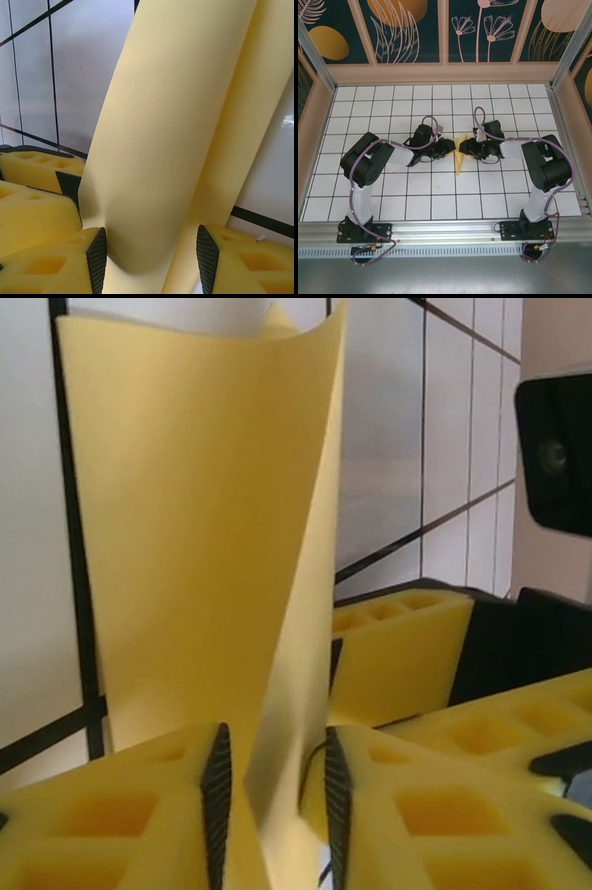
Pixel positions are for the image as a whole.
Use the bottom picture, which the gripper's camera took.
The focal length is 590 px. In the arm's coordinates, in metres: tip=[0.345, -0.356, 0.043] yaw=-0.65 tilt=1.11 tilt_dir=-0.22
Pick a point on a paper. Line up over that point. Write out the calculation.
Paper: at (199, 519)
Going straight down, the gripper lands at: (143, 718)
Gap right in the picture ≈ 0.013 m
Gap up in the picture ≈ 0.036 m
Picture right, in the arm's axes = (cos(yaw), sin(yaw)) = (cos(-0.65), sin(-0.65)) = (0.796, -0.605)
Picture up, in the arm's axes = (-sin(yaw), cos(yaw)) = (0.605, 0.796)
Move = gap right × picture right + gap up × picture up = 0.013 × (0.796, -0.605) + 0.036 × (0.605, 0.796) = (0.032, 0.021) m
Target = tip + move = (0.345, -0.356) + (0.032, 0.021) = (0.377, -0.335) m
Length of the move = √(0.032² + 0.021²) = 0.038 m
Already lined up (within 0.02 m)? 0.038 ≥ 0.02, so no
